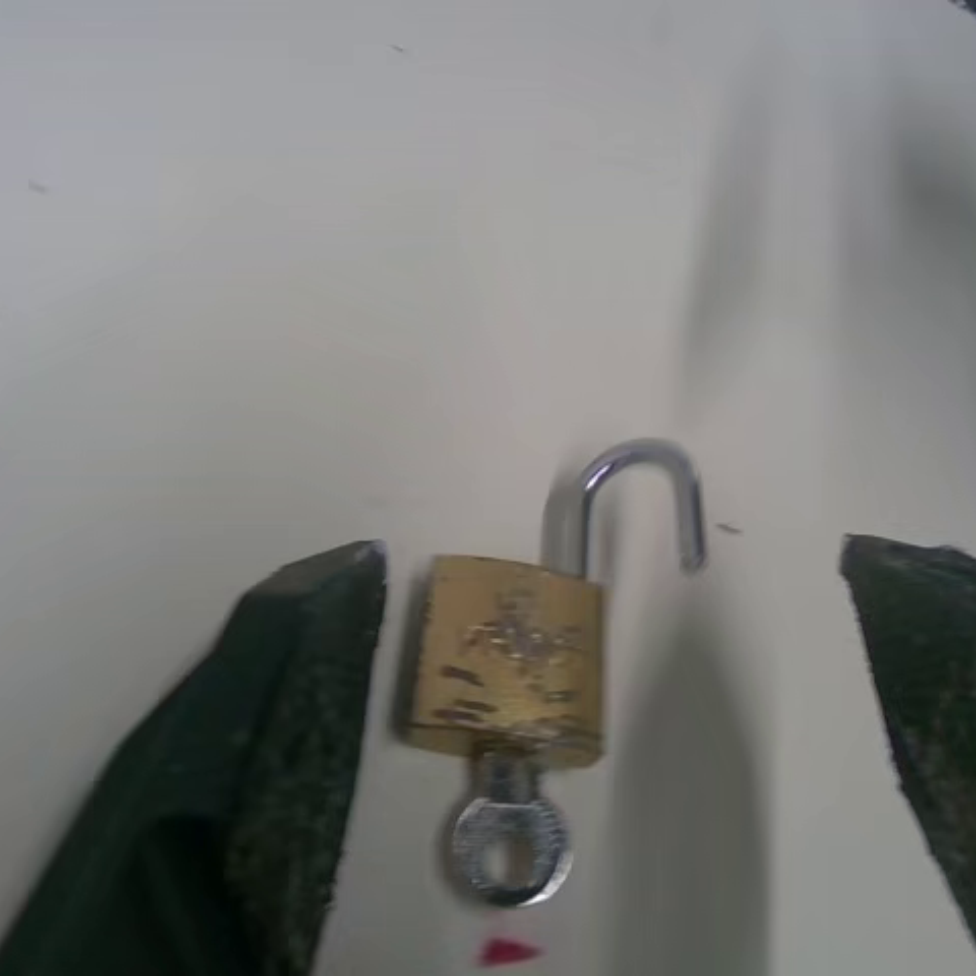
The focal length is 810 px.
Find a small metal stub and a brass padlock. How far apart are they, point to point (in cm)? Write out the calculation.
Small metal stub: pixel (511, 824), depth ≈ 10.0 cm
Brass padlock: pixel (511, 659), depth ≈ 10.2 cm
Gap in the image plane ≈ 2.0 cm
Depth gap = 10.2 − 10.0 = 0.2 cm
Straight-line distance = √(gap in the image plane² + depth gap²) = √(2.0² + 0.2²) = 2.0 cm
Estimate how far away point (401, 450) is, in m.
0.123
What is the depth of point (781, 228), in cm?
21.1
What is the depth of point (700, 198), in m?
0.202
